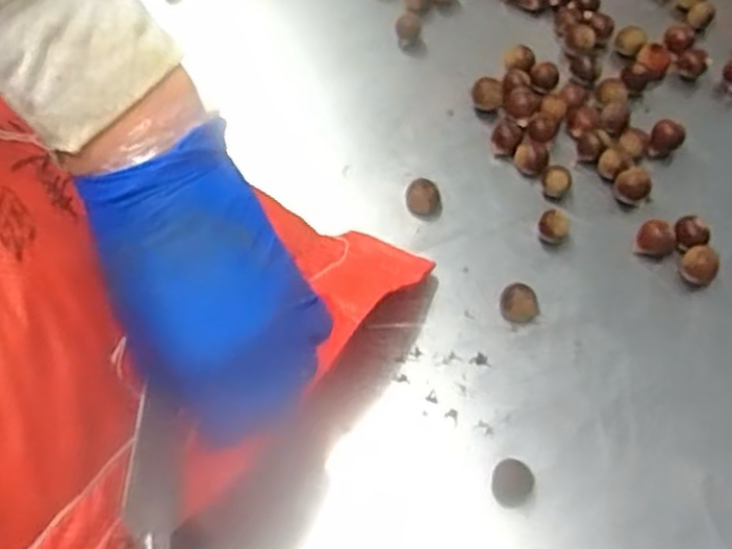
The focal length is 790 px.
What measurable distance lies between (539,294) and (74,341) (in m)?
0.289

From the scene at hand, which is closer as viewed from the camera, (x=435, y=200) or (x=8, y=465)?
(x=8, y=465)

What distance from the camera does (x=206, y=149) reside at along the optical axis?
304mm

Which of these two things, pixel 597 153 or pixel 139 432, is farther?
pixel 597 153

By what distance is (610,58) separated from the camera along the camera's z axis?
61.8 cm

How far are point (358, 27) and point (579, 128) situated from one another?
193mm

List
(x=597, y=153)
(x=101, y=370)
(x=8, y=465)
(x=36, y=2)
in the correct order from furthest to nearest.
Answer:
(x=597, y=153), (x=101, y=370), (x=8, y=465), (x=36, y=2)

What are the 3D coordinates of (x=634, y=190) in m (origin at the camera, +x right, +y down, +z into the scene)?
(0.180, -0.057, 0.529)

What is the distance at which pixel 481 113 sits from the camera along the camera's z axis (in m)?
0.576

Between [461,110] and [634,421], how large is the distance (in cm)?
25.4

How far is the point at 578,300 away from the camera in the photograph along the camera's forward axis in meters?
0.504

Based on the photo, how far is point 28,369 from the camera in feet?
1.040

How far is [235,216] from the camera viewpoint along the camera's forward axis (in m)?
0.314

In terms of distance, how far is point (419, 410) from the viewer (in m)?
0.468

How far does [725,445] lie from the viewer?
0.454 m

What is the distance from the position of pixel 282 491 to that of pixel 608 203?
293mm

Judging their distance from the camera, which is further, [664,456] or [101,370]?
[664,456]

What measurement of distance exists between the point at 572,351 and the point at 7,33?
354 mm

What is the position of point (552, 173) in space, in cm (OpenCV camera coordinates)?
(12.6, -6.8, 53.1)

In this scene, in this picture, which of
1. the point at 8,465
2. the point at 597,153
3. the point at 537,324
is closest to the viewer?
the point at 8,465

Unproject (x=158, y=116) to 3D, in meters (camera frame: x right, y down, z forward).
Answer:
(-0.077, -0.059, 0.294)

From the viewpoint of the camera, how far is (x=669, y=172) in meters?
0.557
